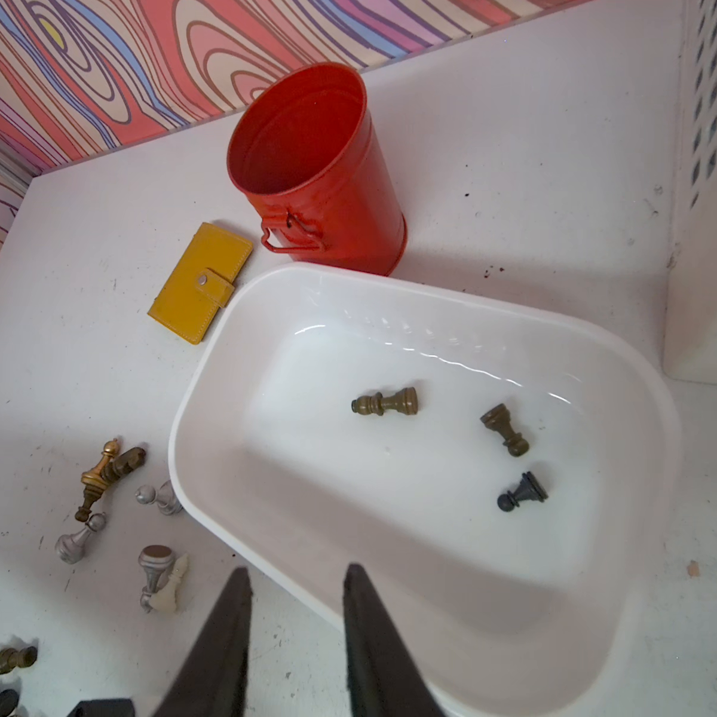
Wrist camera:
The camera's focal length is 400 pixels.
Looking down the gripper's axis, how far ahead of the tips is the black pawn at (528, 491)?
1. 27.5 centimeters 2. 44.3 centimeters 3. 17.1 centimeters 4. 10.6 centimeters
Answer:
4
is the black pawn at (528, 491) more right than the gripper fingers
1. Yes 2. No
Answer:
1
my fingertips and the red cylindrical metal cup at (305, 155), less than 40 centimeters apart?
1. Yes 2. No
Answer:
1
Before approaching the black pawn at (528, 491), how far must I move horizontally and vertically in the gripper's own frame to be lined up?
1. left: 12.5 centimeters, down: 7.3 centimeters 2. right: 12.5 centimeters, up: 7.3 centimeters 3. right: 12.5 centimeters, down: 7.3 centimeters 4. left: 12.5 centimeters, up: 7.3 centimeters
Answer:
3
